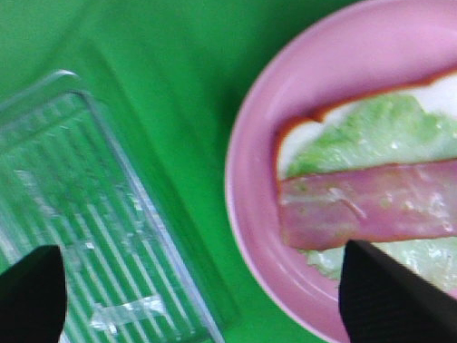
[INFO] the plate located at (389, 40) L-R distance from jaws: right by 4 inches
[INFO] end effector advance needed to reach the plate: 6 inches
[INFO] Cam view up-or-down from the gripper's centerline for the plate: up
